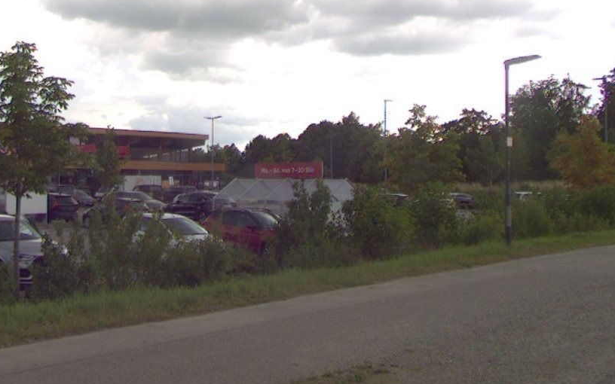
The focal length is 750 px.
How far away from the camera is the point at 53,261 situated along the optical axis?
11986 mm

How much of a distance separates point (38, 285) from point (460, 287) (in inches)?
261

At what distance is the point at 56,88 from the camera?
1295 centimetres

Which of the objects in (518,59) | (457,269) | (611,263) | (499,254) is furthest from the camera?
(518,59)

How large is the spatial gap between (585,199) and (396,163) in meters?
10.4

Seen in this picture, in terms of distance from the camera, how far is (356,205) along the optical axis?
20.2m

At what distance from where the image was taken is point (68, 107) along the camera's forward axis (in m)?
13.1

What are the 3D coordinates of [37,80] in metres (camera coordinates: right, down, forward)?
(-4.91, -1.95, 12.98)

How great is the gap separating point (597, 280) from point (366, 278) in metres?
3.31

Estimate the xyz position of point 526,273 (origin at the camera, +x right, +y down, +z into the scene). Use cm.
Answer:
(337, 124, 1297)

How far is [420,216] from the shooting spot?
1968cm

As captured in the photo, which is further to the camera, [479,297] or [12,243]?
[12,243]

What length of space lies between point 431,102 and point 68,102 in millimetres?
14266

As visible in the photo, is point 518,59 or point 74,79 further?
point 518,59

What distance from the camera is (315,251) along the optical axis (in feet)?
55.1

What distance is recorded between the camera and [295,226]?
719 inches

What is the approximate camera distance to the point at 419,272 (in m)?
13.0

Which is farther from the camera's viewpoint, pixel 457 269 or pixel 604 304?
pixel 457 269

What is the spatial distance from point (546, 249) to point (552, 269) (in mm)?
3572

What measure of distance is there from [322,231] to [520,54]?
5.65m

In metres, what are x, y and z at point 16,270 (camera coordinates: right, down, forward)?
(-5.21, 1.39, 12.83)

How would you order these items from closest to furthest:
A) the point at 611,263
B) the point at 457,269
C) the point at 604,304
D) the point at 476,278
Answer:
the point at 604,304
the point at 476,278
the point at 457,269
the point at 611,263

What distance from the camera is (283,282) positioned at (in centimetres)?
1101
